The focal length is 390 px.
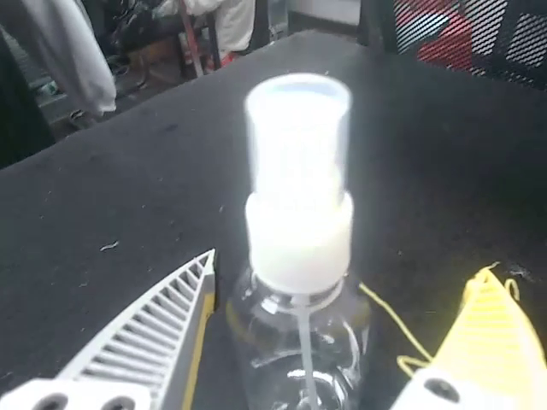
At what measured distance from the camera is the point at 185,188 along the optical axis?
0.978 ft

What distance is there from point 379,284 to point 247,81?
0.298 m

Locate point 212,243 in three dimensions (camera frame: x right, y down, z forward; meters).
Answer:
(-0.033, 0.028, 0.251)

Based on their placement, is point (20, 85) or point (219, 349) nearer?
point (219, 349)

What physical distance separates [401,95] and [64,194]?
1.028ft

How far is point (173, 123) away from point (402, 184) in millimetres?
223

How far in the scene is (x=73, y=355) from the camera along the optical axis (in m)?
0.200

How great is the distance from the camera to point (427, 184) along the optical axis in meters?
0.274

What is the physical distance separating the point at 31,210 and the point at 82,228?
0.179ft

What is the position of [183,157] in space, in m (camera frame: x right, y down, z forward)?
(-0.069, -0.036, 0.332)

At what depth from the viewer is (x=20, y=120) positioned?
119.4cm

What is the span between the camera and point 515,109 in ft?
1.109

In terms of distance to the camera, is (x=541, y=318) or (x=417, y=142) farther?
(x=417, y=142)

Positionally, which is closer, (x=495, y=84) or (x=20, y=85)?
(x=495, y=84)

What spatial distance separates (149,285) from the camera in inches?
9.03

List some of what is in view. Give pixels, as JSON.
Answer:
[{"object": "held bottle", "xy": [296, 333]}]

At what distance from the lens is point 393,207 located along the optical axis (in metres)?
0.260

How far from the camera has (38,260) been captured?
255mm
